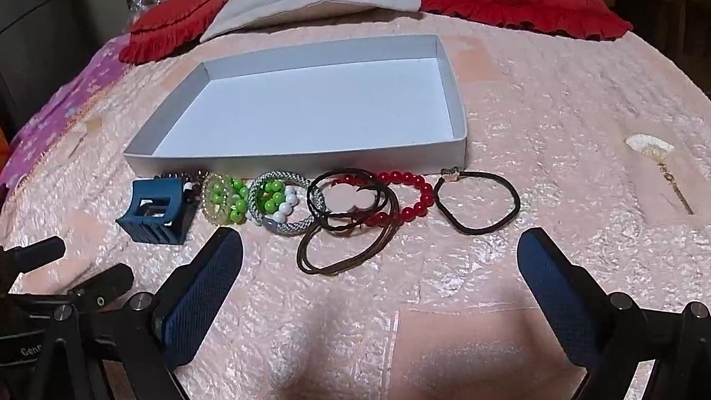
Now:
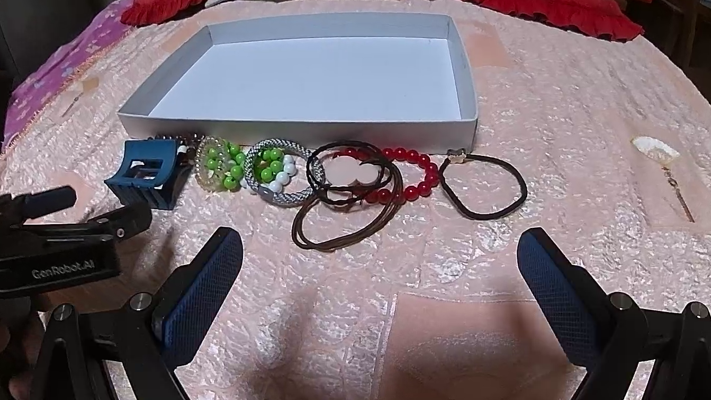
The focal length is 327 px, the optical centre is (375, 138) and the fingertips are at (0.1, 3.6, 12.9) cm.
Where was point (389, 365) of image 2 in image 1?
[396, 378]
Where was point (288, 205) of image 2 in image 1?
[292, 234]
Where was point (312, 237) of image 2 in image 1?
[316, 263]
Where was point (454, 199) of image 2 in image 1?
[449, 217]
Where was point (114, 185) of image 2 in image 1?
[125, 223]
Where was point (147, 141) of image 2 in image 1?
[154, 180]
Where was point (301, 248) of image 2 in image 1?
[306, 273]
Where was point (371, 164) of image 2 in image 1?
[368, 189]
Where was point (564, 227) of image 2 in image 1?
[559, 233]
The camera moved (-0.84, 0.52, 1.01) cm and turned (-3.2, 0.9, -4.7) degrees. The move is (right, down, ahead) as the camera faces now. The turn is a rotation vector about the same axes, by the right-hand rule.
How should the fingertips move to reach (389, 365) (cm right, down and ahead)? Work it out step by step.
Match in image 1: (396, 378)
Lens distortion: too large to triangulate
Estimated depth ≈ 13.2 cm
Right of the camera ≈ 0.7 cm
Down from the camera ≈ 11.1 cm
Offset = (right, down, depth) - fingertips = (0.7, 11.1, 13.2) - (0.1, 3.6, 12.9) = (0.6, 7.5, 0.3) cm
Between the fingers? no
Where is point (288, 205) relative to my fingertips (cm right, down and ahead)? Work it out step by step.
Match in image 1: (292, 234)
Lens distortion: small
Corrected for the turn = (292, 234) rotated by (3.2, -0.9, 4.7) degrees = (281, 208)
Shift in x = 281 - 288 = -7 px, too small to triangulate
Estimated depth ≈ 21.1 cm
Right of the camera ≈ -5.8 cm
Down from the camera ≈ 4.5 cm
Offset = (right, down, depth) - fingertips = (-5.8, 4.5, 21.1) - (0.1, 3.6, 12.9) = (-5.9, 0.9, 8.2) cm
Between the fingers? no
